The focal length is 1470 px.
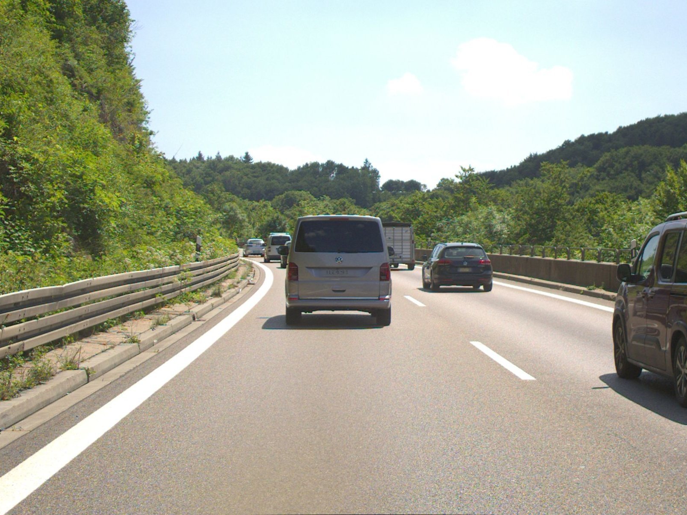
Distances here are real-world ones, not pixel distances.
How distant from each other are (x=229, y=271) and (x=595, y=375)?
2835 cm

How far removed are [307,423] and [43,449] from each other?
2.48m

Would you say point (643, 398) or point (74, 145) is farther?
point (74, 145)

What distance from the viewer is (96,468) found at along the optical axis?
31.8 feet

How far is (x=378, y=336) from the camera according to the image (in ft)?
75.3

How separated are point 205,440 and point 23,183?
19946 millimetres

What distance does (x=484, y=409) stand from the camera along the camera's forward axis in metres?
13.2

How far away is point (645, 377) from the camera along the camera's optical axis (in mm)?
15779

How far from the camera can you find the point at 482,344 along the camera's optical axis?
21.5 m

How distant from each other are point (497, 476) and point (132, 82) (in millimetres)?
63734

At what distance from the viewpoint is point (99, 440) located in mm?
11077

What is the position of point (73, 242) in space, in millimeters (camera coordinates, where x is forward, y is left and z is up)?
(29319, 5357, 300)

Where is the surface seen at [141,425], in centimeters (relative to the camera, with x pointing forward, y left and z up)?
(1206, 165, -136)

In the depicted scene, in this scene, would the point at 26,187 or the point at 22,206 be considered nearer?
the point at 22,206

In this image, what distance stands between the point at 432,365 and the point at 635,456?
7.33 metres

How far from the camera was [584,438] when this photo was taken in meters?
11.4

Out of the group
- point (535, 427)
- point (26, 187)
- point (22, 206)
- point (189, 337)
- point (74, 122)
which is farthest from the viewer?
point (74, 122)

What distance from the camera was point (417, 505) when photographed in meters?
8.44

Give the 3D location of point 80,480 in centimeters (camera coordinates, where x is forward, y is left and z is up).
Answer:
(937, 167, -140)

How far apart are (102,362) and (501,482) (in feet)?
26.4

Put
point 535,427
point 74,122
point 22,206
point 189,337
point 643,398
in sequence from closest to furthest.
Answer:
point 535,427 → point 643,398 → point 189,337 → point 22,206 → point 74,122

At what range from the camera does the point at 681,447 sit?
10917 millimetres
